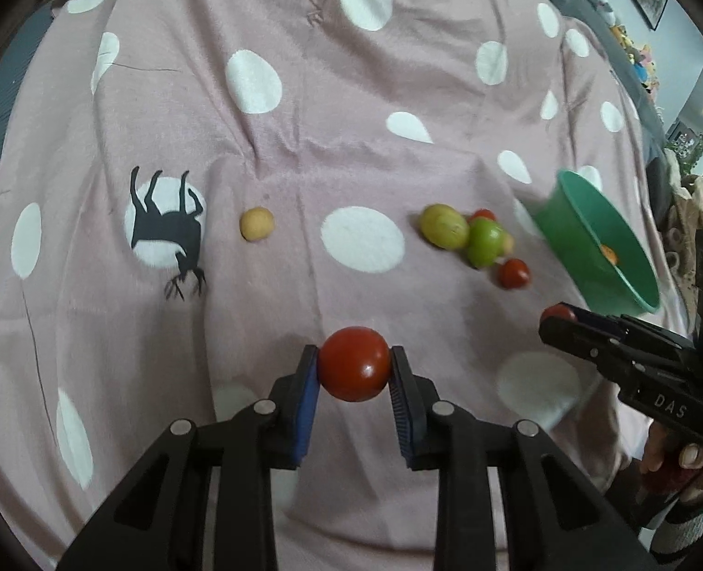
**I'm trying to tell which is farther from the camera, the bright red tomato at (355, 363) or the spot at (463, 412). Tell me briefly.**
The bright red tomato at (355, 363) is deeper.

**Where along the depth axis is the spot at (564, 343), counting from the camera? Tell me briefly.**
It's 121 mm away.

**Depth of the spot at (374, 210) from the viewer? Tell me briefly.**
The camera is 248 mm from the spot at (374, 210).

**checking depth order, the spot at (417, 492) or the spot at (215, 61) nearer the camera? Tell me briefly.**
The spot at (417, 492) is the nearer one.

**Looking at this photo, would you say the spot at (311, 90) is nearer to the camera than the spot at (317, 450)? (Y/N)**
N.

